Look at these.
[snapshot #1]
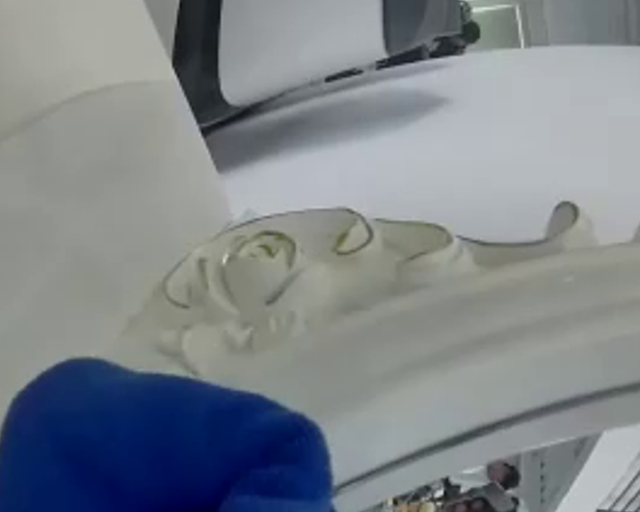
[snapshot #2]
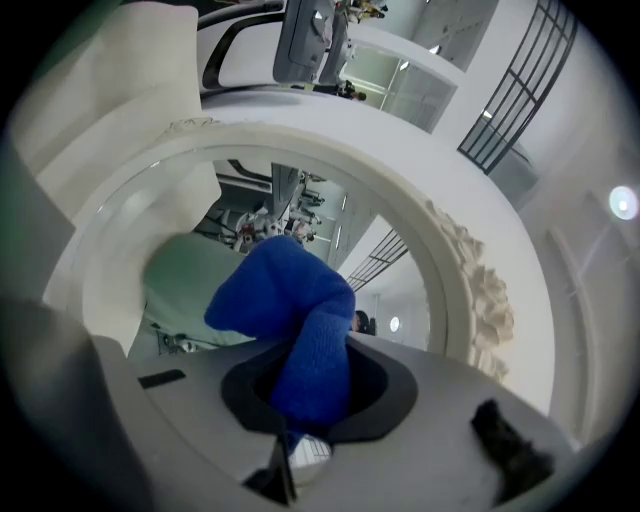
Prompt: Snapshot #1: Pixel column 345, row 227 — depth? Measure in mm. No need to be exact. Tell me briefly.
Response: 234 mm.

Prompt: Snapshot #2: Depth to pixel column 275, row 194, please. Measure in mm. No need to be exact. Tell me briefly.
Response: Estimated at 877 mm.

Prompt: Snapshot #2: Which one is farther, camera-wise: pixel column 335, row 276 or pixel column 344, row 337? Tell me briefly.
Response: Pixel column 335, row 276, I'd say.

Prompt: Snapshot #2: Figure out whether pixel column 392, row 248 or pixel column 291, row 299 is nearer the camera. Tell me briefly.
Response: Should be pixel column 291, row 299.

